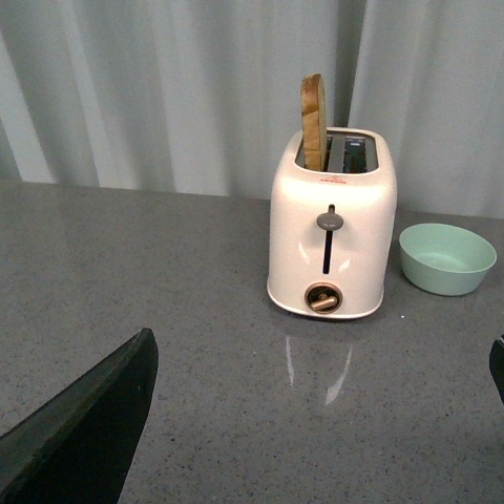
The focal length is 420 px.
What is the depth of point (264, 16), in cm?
61.8
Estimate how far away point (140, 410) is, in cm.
9.1
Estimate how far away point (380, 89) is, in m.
0.65
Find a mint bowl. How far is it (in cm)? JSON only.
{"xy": [447, 259], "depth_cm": 58.9}
